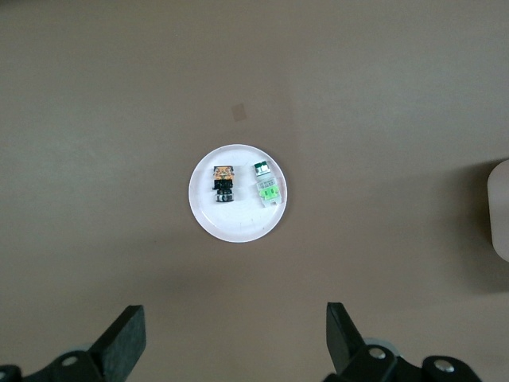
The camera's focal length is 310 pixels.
Would the plate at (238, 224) remain out ahead of the end effector after it moves 60 cm forward? Answer yes or no.
No.
how far left-right is the orange switch relative to the hand
Answer in a sentence.
To be in line with the orange switch, the fingertips should slide 5.2 cm left.
In the robot's wrist image, does the tool tip move up or down to aim at the orange switch? Answer in a sentence.
From the wrist cam's viewpoint, getting the tool on the orange switch means going up.
Distance from the jaw tips to the orange switch along the approach axis? Answer in a sentence.
In the pointing direction, the distance still to close between the jaws and the orange switch is 41.2 cm.
